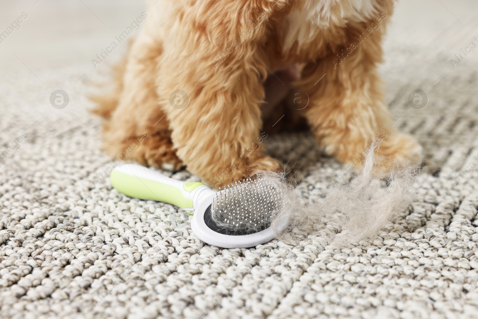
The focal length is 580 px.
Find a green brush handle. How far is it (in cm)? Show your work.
Position in the image: (157, 186)
Edge pixels: (110, 175), (214, 192)
Size in the image = √((214 - 110)² + (192 - 175)²) = 105 px
Real size ≈ 9.5 cm
Distance from the camera = focal length · real size / size in the image = 580 · 9.5 / 105 = 52.5 cm
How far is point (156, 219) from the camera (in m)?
0.505
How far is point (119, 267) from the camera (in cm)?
44.2
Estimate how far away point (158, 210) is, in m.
0.517
